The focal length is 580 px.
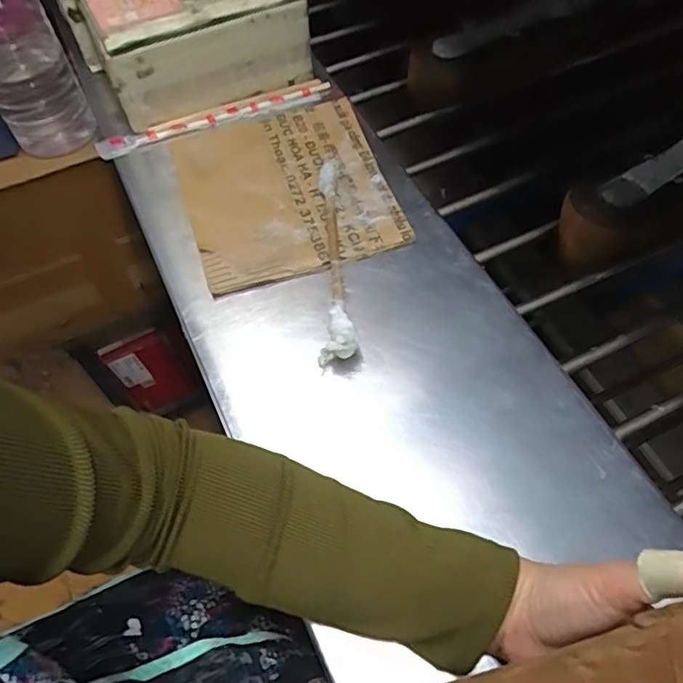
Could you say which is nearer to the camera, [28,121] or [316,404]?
[316,404]

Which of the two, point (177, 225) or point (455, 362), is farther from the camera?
point (177, 225)

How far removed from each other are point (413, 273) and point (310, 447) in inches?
6.49

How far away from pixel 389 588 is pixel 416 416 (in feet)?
0.430

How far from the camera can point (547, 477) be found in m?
0.379

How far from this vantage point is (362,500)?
33.3 cm

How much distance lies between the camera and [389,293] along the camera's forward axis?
459mm

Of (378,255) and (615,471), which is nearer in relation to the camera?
(615,471)

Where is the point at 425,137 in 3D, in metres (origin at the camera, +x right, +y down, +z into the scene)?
(0.094, -0.227, 0.643)

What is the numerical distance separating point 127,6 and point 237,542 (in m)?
0.523

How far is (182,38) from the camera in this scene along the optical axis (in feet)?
1.663

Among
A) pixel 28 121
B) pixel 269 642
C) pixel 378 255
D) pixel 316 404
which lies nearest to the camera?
pixel 269 642

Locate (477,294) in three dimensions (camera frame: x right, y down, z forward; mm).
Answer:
(107, -37, 455)

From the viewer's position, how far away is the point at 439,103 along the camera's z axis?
0.630m

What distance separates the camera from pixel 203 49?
52.3 cm

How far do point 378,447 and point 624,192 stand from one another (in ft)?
1.012

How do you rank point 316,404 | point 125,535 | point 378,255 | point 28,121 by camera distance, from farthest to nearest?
point 28,121, point 378,255, point 316,404, point 125,535

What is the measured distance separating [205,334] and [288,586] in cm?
20.5

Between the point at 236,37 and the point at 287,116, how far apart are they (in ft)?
0.272

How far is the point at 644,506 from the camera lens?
1.195 ft

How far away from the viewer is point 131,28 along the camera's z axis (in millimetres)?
514

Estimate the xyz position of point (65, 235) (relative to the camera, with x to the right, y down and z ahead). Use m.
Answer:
(-0.355, -0.137, 0.741)

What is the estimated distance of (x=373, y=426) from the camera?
0.407 metres
